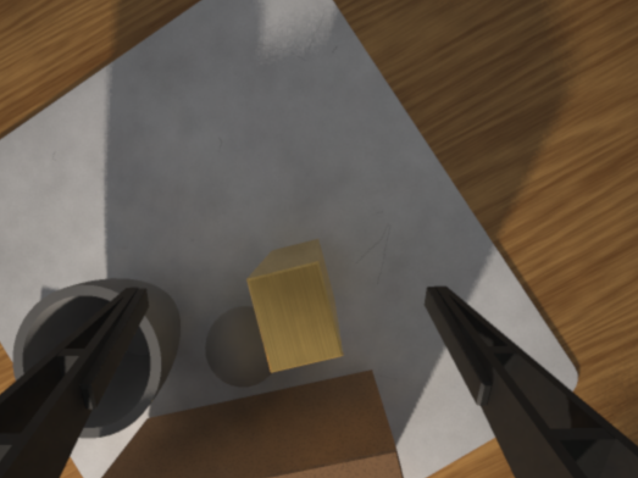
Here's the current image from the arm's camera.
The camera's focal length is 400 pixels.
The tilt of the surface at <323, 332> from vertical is 90 deg.
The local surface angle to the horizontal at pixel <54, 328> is 83 deg.
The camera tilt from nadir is 6 deg.
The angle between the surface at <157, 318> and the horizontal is 86 deg.
